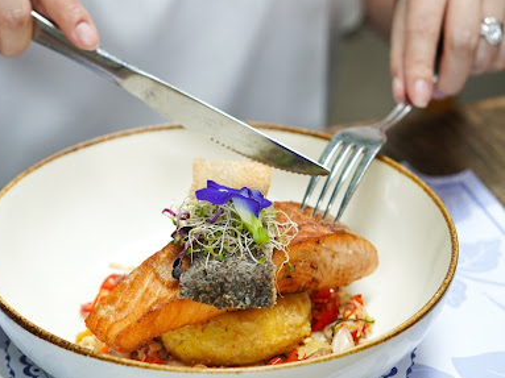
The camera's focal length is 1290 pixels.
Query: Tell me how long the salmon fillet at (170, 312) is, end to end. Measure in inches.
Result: 5.2 inches
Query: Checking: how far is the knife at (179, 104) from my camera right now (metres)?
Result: 0.647 metres
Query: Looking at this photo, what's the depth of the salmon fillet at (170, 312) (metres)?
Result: 0.565 metres
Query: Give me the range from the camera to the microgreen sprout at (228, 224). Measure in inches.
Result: 22.7 inches
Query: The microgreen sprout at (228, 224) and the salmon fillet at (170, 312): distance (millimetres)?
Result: 48 millimetres
